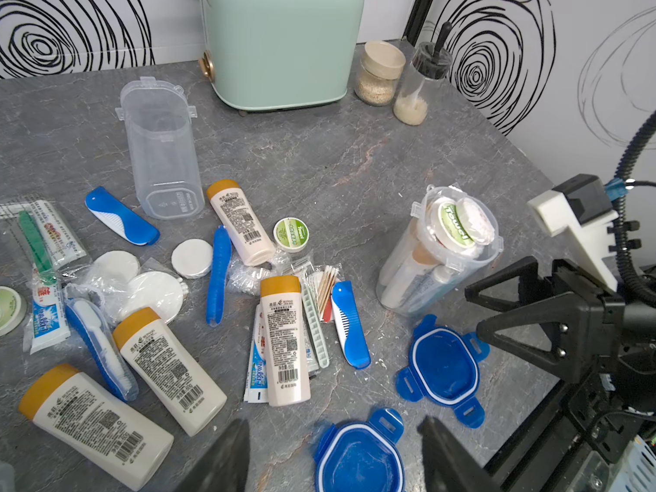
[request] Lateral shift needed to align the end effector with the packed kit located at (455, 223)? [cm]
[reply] 10.9 cm to the right
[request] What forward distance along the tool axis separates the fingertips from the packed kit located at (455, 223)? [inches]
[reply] around 7.2 in
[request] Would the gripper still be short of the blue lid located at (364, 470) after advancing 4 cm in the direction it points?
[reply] yes
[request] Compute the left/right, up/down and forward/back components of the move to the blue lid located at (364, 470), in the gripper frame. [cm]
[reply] 3.0 cm to the right / 20.3 cm down / 10.3 cm forward
